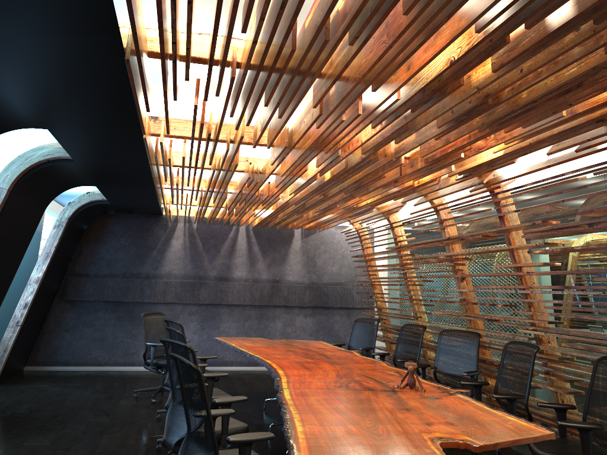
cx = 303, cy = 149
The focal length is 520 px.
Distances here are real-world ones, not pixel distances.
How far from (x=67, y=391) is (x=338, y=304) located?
5559mm

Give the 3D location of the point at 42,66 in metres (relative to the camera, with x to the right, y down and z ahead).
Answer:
(-1.74, -0.56, 3.48)

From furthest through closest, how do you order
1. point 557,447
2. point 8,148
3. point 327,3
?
point 8,148, point 557,447, point 327,3

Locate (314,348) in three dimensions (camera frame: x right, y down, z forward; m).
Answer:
(0.16, 2.95, 7.72)

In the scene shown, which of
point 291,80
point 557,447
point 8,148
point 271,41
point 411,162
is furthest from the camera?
point 8,148

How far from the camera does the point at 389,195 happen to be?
710 centimetres

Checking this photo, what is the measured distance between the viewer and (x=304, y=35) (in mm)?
2884

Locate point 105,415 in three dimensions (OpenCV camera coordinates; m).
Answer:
(-2.57, 3.44, 6.73)

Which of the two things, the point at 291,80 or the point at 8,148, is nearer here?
the point at 291,80

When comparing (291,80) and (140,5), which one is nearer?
(140,5)

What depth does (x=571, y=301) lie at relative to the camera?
187 inches

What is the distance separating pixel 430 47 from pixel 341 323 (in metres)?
9.53

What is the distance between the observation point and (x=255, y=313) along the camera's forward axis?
11.0 meters

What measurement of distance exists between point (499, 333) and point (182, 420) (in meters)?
3.66

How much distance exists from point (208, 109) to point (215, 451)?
11.8 feet

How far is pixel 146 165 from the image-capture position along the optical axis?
6246mm

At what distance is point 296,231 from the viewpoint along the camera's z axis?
457 inches

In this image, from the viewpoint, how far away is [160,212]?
1045 centimetres

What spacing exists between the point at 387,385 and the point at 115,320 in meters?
7.24

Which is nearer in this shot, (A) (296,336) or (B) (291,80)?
(B) (291,80)

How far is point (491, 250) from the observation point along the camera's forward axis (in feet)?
19.1

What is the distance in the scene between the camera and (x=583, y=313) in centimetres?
600

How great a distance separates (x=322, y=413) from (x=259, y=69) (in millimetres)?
2444
